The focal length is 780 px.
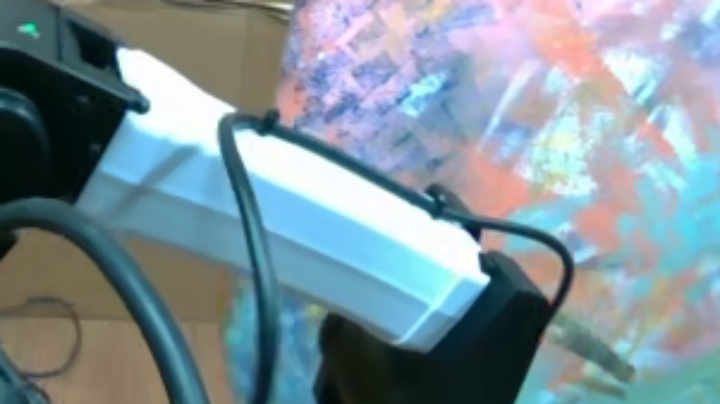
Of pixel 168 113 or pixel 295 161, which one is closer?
pixel 168 113

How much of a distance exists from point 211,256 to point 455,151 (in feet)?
2.505

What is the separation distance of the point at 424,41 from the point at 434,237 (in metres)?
0.641

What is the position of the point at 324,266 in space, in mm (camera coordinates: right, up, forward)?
(-16, -27, 324)

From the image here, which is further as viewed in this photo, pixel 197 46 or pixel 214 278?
pixel 214 278

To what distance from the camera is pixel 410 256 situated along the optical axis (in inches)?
13.17

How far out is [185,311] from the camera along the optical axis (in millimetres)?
1025

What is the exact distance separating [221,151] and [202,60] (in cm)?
61.0

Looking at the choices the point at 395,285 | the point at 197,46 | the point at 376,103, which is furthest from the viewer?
the point at 376,103

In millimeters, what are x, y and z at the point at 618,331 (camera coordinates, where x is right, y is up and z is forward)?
(389, -201, 1277)

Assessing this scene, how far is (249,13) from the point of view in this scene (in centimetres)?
85.6

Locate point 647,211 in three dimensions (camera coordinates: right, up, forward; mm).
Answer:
(393, -16, 1176)

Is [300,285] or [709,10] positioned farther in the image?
[709,10]

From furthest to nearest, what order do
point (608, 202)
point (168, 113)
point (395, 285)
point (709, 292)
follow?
point (709, 292), point (608, 202), point (395, 285), point (168, 113)

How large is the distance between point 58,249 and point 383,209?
70.7 centimetres

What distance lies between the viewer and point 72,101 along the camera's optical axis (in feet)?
0.810

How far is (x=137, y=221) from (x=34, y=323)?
0.780 meters

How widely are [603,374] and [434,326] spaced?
3.443 ft

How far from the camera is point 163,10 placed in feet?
2.713

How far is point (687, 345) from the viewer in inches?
52.46

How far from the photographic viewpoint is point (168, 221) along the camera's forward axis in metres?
0.289

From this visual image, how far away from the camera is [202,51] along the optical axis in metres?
0.860

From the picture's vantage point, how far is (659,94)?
1.082 meters
